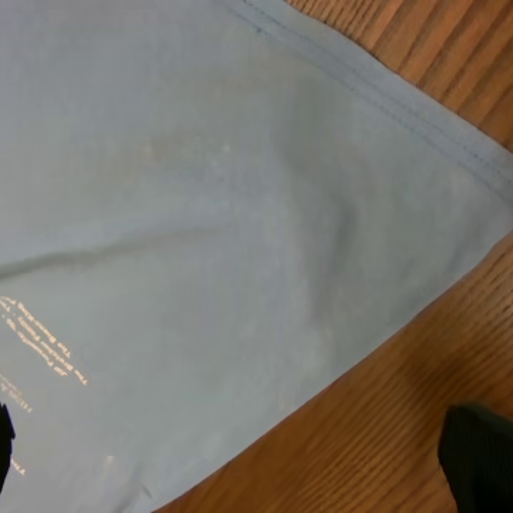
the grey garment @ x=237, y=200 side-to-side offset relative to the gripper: right 5 mm
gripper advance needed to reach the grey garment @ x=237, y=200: 155 mm
